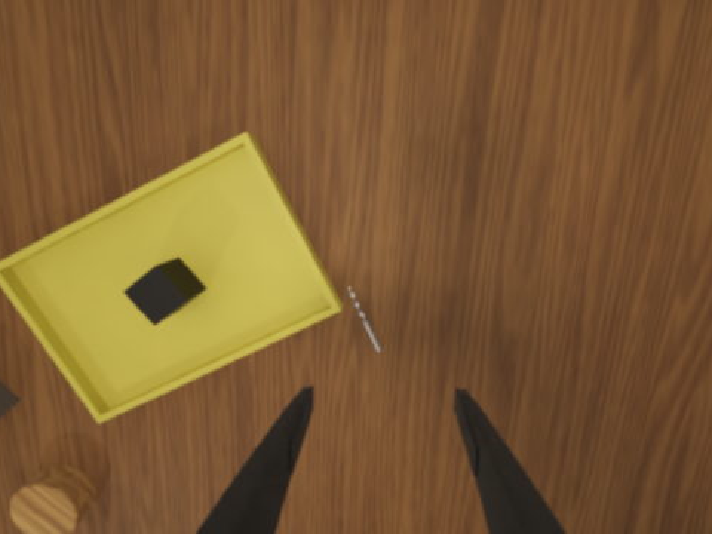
Which of the cylinder at (54, 502) and the cube at (165, 289) is at the front, depth-wise?
Answer: cube
the depth at the tray at (150, 226) (cm)?
Answer: 28.3
Is the distance from the camera to point (604, 104) smaller than the distance from the camera to point (500, 370)? (Y/N)
Answer: Y.
How far does point (528, 150) lie from the point of view of this shot (cm)?
Answer: 25.5
How far away does point (199, 155) sit from the point where this was shot (cm)?
Answer: 27.3
Range to point (390, 27) (cm)?
Answer: 24.7
